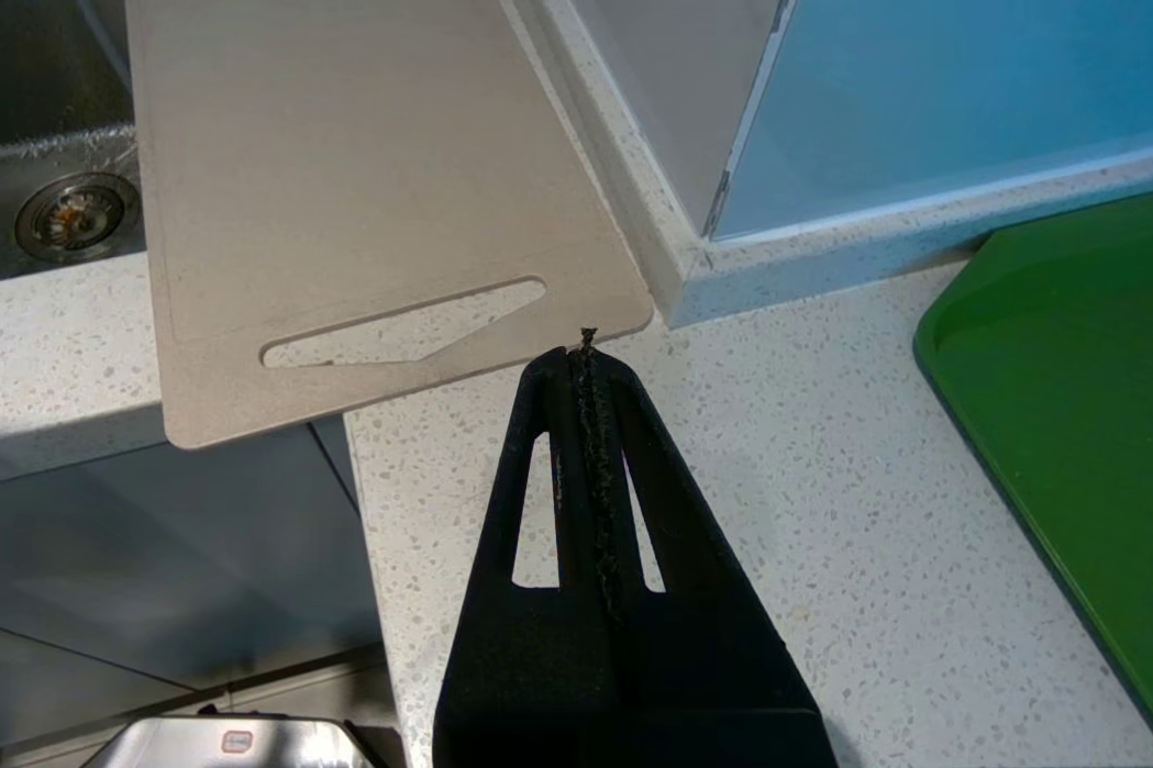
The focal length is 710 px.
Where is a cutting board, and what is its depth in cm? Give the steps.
Position in the image: (367, 185)
Endpoints: (147, 226), (588, 178)
Apparent size = sqrt((588 - 147)^2 + (226 - 178)^2) = 444 px
True size: about 25.1 cm
Distance from the camera = focal length * true size / apparent size = 710 * 25.1 / 444 = 40.1 cm
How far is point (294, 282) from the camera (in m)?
0.375
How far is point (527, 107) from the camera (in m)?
0.431
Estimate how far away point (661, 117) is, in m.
0.330
